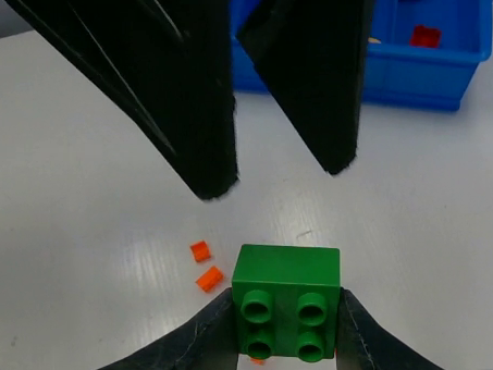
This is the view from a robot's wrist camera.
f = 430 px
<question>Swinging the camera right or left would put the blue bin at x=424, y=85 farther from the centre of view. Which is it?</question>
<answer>left</answer>
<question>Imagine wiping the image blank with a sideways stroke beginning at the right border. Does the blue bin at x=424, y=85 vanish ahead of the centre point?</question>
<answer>yes</answer>
